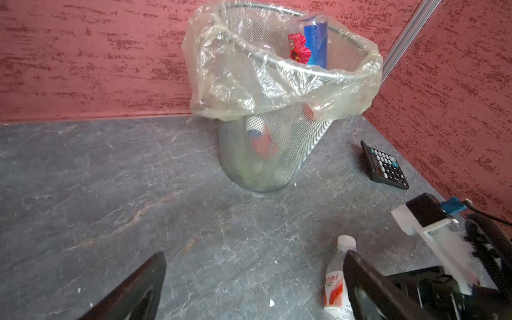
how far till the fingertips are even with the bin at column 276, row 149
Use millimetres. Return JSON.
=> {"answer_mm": 223}
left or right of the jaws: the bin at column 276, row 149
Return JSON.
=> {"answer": "right"}
